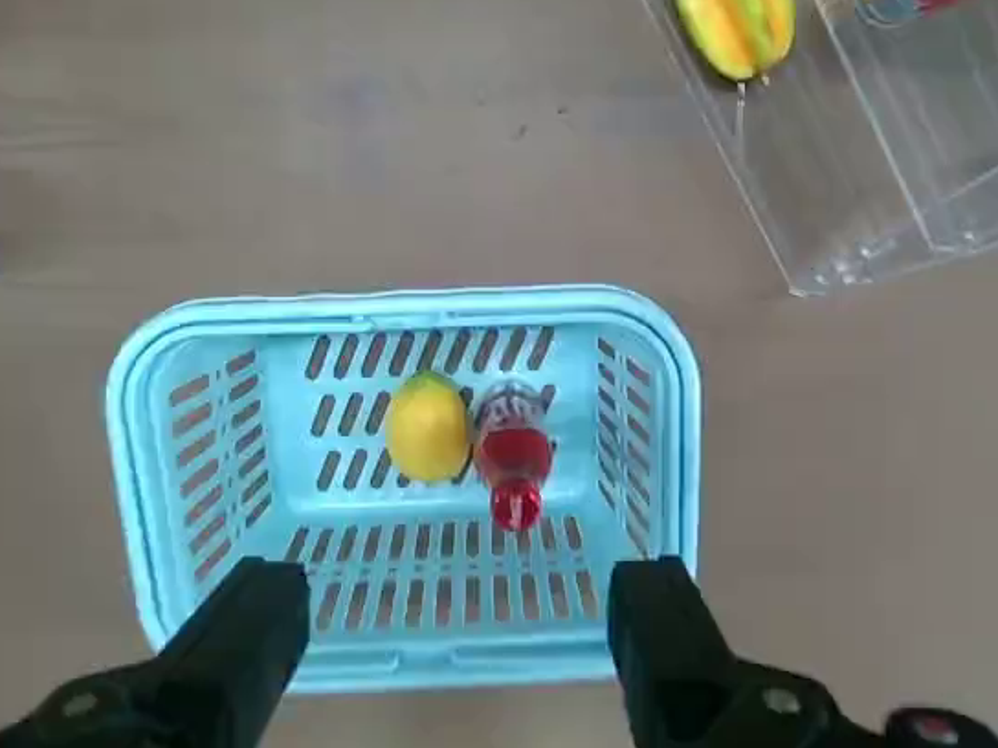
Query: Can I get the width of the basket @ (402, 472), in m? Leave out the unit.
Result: 0.320
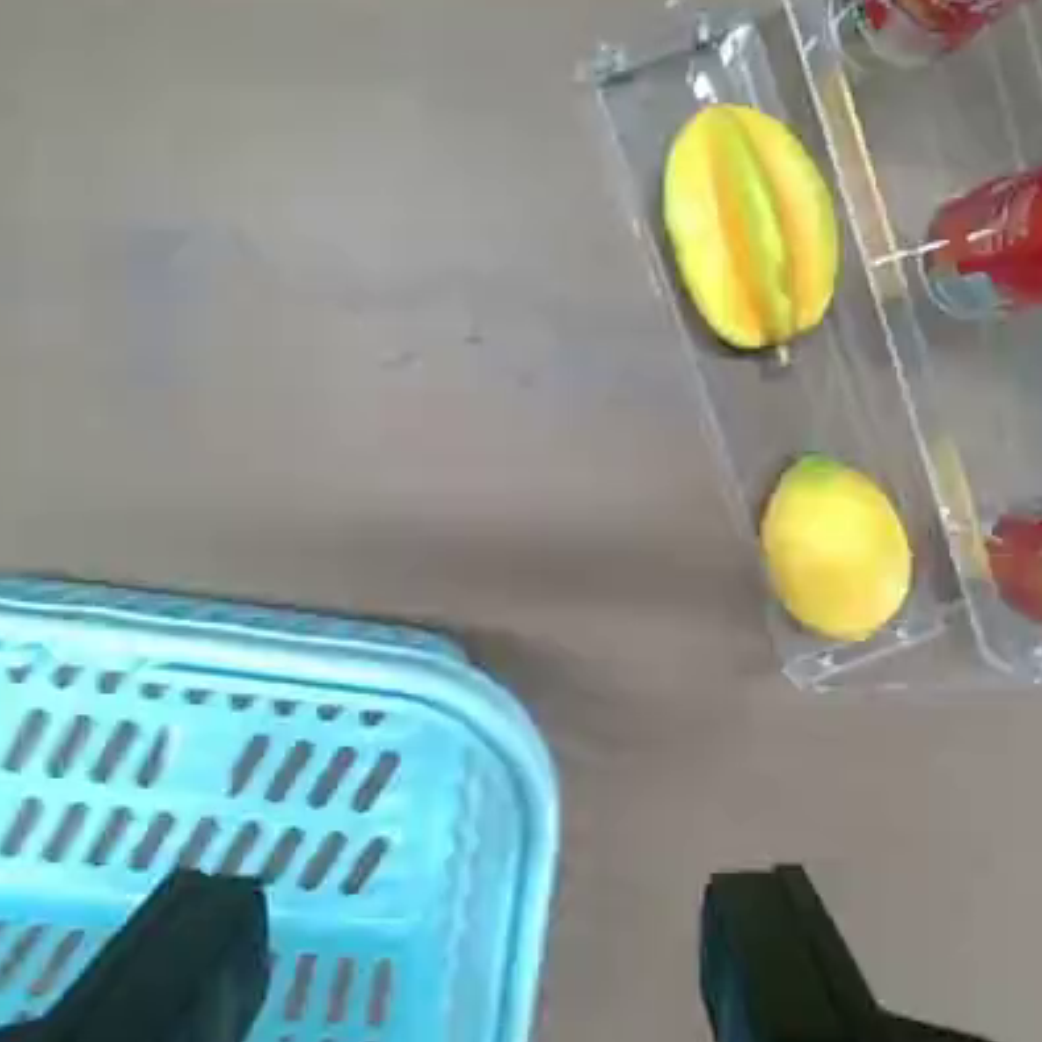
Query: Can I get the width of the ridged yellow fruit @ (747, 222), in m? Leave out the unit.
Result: 0.072
